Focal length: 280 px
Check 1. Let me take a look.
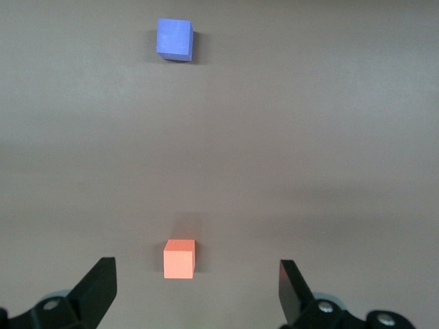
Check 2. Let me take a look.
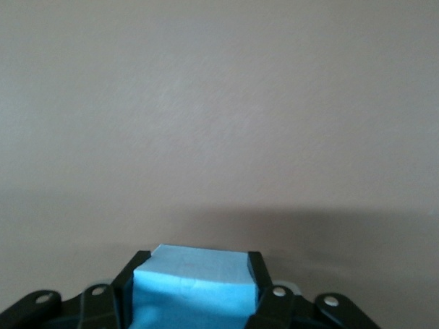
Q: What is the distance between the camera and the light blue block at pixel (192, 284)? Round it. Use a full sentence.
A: The depth of the light blue block at pixel (192, 284) is 12 cm.
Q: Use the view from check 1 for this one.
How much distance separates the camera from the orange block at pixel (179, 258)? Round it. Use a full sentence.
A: Looking through the camera, the orange block at pixel (179, 258) is about 59 cm away.
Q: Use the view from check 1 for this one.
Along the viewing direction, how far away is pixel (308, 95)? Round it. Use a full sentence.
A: Pixel (308, 95) appears at a camera distance of 58 cm.
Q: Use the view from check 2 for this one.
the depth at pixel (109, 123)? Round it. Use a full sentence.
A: Relative to the camera, pixel (109, 123) sits at a depth of 18 cm.
